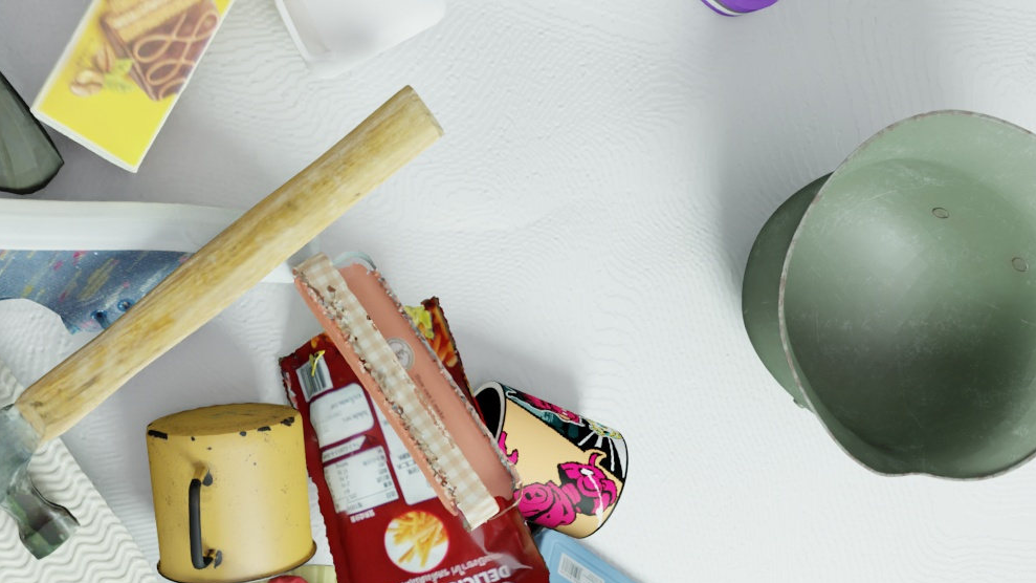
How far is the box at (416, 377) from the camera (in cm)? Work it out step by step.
Opposite edges: (319, 254), (498, 515)
Real size ≈ 18.4 cm
Size in the image = √((498 - 319)² + (515 - 254)²) = 316 px
Focal length ≈ 960 px
Depth = focal length × real size / size in the image = 960 × 18.4 / 316 = 55.9 cm
